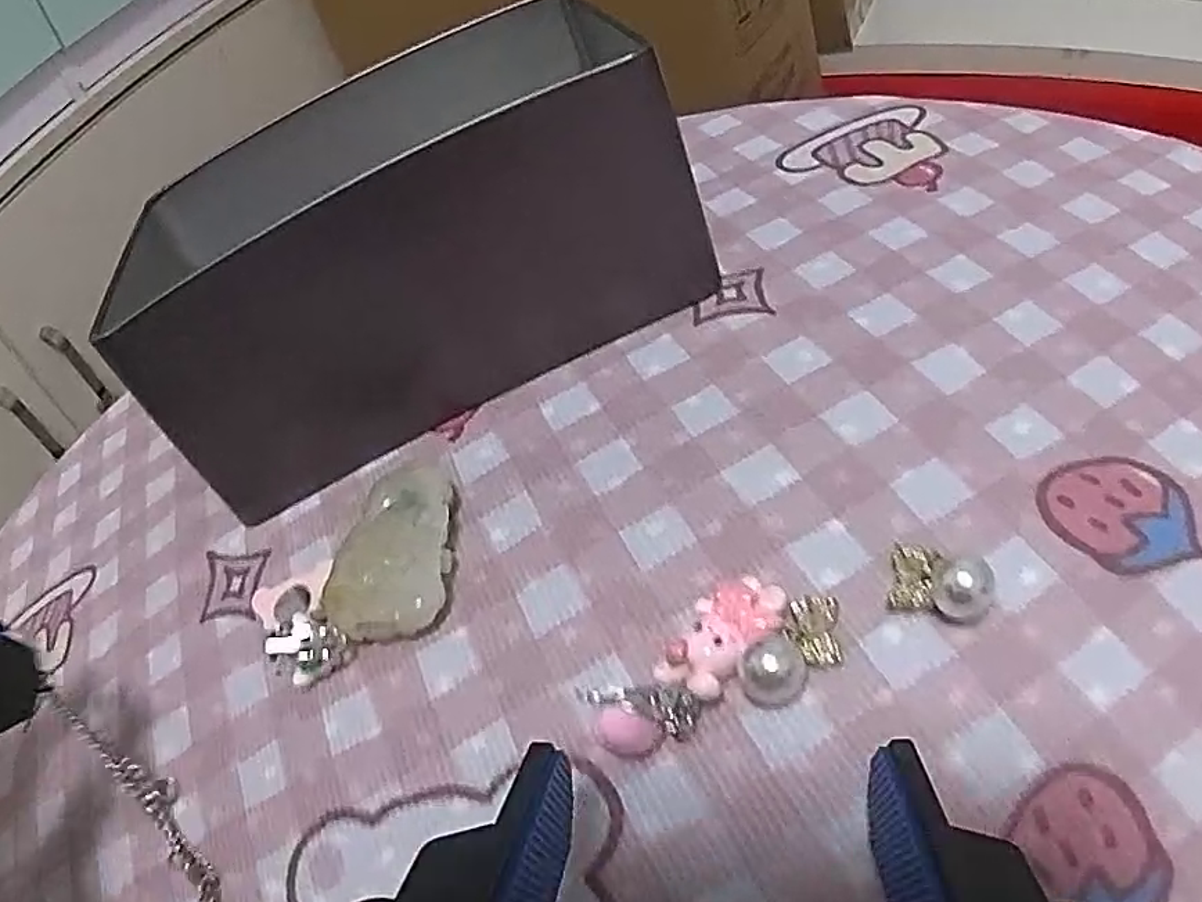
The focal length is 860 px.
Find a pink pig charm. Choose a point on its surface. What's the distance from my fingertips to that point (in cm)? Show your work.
Where the fingertips would meet: pixel (731, 786), depth ≈ 12.9 cm
Pink pig charm: pixel (738, 613), depth ≈ 15.5 cm
Forward = object depth - fingertip depth = 15.5 - 12.9 = 2.6 cm
Right of the fingertips ≈ 0.1 cm
Down from the fingertips ≈ -2.5 cm
Straight-line distance = sqrt(forward^2 + right^2 + down^2) = sqrt(2.6^2 + 0.1^2 + (-2.5)^2) = 3.6 cm
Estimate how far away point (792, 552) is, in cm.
16.1
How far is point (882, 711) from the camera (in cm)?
13.8
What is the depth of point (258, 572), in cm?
19.2
